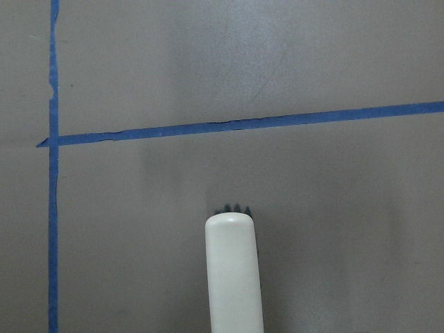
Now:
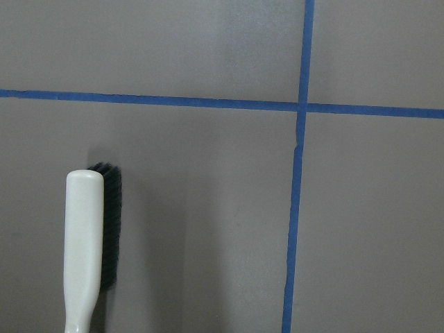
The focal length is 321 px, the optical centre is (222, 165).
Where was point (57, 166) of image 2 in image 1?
[169, 218]
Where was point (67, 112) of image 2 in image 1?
[176, 150]
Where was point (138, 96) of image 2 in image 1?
[261, 118]
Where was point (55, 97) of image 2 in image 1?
[159, 134]
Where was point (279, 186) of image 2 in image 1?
out of view
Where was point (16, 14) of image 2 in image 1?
[104, 46]
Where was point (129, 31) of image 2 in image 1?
[240, 47]
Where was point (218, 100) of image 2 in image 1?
[362, 110]
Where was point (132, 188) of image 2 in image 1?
[268, 232]
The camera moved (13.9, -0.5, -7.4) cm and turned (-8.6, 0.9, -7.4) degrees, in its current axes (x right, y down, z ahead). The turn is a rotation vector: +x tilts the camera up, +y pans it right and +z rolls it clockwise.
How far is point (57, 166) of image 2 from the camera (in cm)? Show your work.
Same point in image 1: (169, 218)
Lens distortion: small
With the camera's turn undone = (169, 218) rotated by (8.6, -0.9, 7.4) degrees = (161, 162)
Disparity in x = 161 − 57 = 104 px
Pixels from centre = 161 − 222 = -61 px
Depth = (focal length × move right − pixels from centre × move ahead) / disparity = (321 × 13.9 − (-61) × (-7.4)) / 104 = (4461.9 − 451.4) / 104 = 4010.5 / 104 = 38.6 cm
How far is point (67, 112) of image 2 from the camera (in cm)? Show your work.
Same point in image 1: (176, 150)
Lens distortion: small
With the camera's turn undone = (176, 150) rotated by (8.6, -0.9, 7.4) degrees = (175, 95)
Disparity in x = 175 − 67 = 108 px
Pixels from centre = 175 − 222 = -47 px
Depth = (focal length × move right − pixels from centre × move ahead) / disparity = (321 × 13.9 − (-47) × (-7.4)) / 108 = (4461.9 − 347.8) / 108 = 4114.1 / 108 = 38.1 cm
